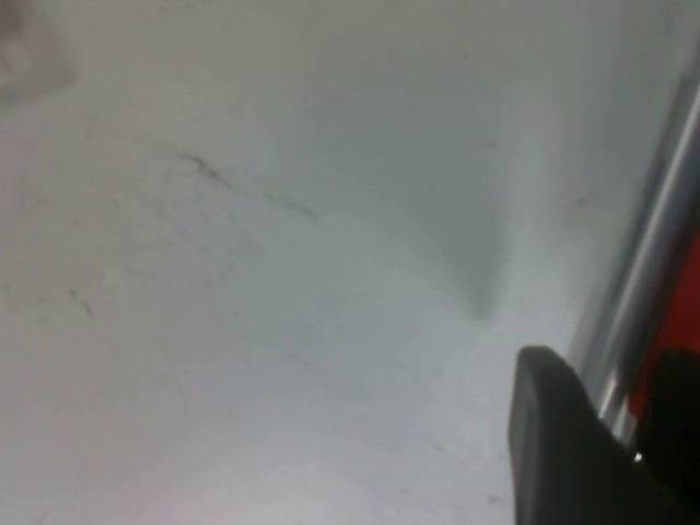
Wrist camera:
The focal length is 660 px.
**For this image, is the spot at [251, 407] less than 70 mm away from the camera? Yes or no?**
no

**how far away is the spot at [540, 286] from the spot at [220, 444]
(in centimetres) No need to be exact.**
~9 cm

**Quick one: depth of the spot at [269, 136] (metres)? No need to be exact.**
Looks like 0.13 m.

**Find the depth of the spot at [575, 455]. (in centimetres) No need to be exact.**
Roughly 8 cm from the viewpoint.

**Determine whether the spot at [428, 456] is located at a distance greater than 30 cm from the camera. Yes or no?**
no

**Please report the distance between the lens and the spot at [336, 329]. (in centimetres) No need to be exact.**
Its depth is about 15 cm.

